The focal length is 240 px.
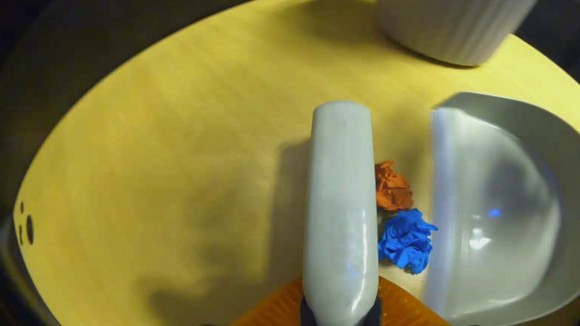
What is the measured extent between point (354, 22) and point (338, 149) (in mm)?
232

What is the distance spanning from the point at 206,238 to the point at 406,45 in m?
0.274

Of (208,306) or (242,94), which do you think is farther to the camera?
(242,94)

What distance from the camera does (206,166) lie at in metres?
0.172

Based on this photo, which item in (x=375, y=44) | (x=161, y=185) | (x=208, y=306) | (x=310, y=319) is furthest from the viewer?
(x=375, y=44)

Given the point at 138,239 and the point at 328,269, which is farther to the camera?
the point at 138,239

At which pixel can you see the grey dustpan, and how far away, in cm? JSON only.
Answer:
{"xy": [503, 211], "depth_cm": 12.8}

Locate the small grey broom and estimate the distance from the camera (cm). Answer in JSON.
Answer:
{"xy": [341, 211], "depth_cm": 11.0}

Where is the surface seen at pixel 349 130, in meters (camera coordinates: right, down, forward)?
(0.034, -0.021, 0.133)

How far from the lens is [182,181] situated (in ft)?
0.552

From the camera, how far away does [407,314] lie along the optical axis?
0.253 feet

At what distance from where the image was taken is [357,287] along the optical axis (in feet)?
0.299

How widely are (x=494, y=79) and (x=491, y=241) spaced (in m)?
0.211

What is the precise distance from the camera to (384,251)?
0.126 meters

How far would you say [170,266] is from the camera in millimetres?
141

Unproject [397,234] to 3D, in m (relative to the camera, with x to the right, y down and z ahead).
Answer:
(0.064, 0.050, 0.129)

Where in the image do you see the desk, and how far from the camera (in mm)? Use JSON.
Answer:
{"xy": [174, 166], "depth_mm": 174}

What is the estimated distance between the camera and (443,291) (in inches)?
4.49

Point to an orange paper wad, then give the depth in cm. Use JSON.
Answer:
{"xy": [392, 188], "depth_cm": 14.3}

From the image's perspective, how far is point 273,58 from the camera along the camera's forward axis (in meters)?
0.221

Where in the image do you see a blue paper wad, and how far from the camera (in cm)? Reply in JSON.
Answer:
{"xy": [406, 241], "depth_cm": 12.4}

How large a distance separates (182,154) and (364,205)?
0.143 meters
